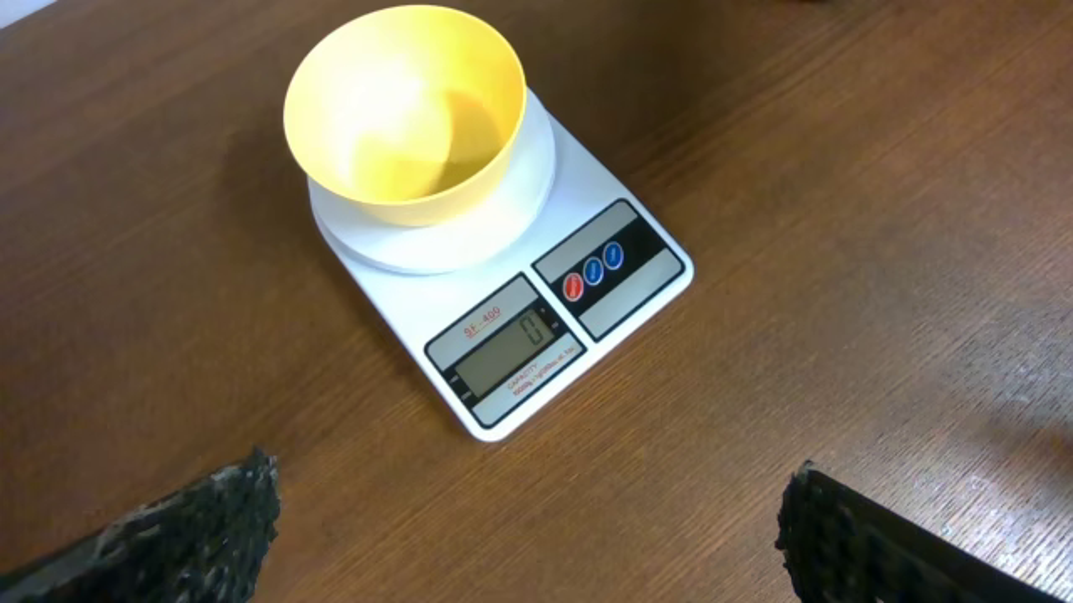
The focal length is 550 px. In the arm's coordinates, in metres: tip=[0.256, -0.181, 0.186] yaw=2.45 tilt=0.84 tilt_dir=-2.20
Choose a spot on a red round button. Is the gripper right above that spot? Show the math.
Red round button: pixel (572, 285)
Spot straight below the gripper: (559, 512)
Gap right in the picture ≈ 0.008 m
Gap up in the picture ≈ 0.116 m
Picture right, in the arm's axes = (cos(yaw), sin(yaw)) = (cos(2.45), sin(2.45)) = (-0.770, 0.638)
Picture up, in the arm's axes = (-sin(yaw), cos(yaw)) = (-0.638, -0.770)
Move = gap right × picture right + gap up × picture up = 0.008 × (-0.770, 0.638) + 0.116 × (-0.638, -0.770) = (-0.080, -0.084) m
Target = tip + move = (0.256, -0.181) + (-0.080, -0.084) = (0.176, -0.265) m
Length of the move = √((-0.080)² + (-0.084)²) = 0.116 m
Lined up (within 0.02 m)? 0.116 ≥ 0.02, so no
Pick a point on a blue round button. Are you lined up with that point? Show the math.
Blue round button: pixel (612, 250)
Spot straight below the gripper: (559, 512)
Gap right in the picture ≈ 0.031 m
Gap up in the picture ≈ 0.137 m
Picture right, in the arm's axes = (cos(yaw), sin(yaw)) = (cos(2.45), sin(2.45)) = (-0.770, 0.638)
Picture up, in the arm's axes = (-sin(yaw), cos(yaw)) = (-0.638, -0.770)
Move = gap right × picture right + gap up × picture up = 0.031 × (-0.770, 0.638) + 0.137 × (-0.638, -0.770) = (-0.111, -0.086) m
Target = tip + move = (0.256, -0.181) + (-0.111, -0.086) = (0.145, -0.267) m
Length of the move = √((-0.111)² + (-0.086)²) = 0.140 m
Lined up (within 0.02 m)? 0.140 ≥ 0.02, so no
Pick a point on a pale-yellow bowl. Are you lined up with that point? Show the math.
Pale-yellow bowl: pixel (404, 108)
Spot straight below the gripper: (559, 512)
Gap right in the picture ≈ -0.087 m
Gap up in the picture ≈ 0.216 m
Picture right, in the arm's axes = (cos(yaw), sin(yaw)) = (cos(2.45), sin(2.45)) = (-0.770, 0.638)
Picture up, in the arm's axes = (-sin(yaw), cos(yaw)) = (-0.638, -0.770)
Move = gap right × picture right + gap up × picture up = -0.087 × (-0.770, 0.638) + 0.216 × (-0.638, -0.770) = (-0.071, -0.222) m
Target = tip + move = (0.256, -0.181) + (-0.071, -0.222) = (0.185, -0.403) m
Length of the move = √((-0.071)² + (-0.222)²) = 0.233 m
Lined up (within 0.02 m)? 0.233 ≥ 0.02, so no
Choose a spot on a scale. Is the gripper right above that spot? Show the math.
Scale: pixel (512, 290)
Spot straight below the gripper: (559, 512)
Gap right in the picture ≈ -0.024 m
Gap up in the picture ≈ 0.112 m
Picture right, in the arm's axes = (cos(yaw), sin(yaw)) = (cos(2.45), sin(2.45)) = (-0.770, 0.638)
Picture up, in the arm's axes = (-sin(yaw), cos(yaw)) = (-0.638, -0.770)
Move = gap right × picture right + gap up × picture up = -0.024 × (-0.770, 0.638) + 0.112 × (-0.638, -0.770) = (-0.053, -0.102) m
Target = tip + move = (0.256, -0.181) + (-0.053, -0.102) = (0.203, -0.283) m
Length of the move = √((-0.053)² + (-0.102)²) = 0.115 m
Lined up (within 0.02 m)? 0.115 ≥ 0.02, so no
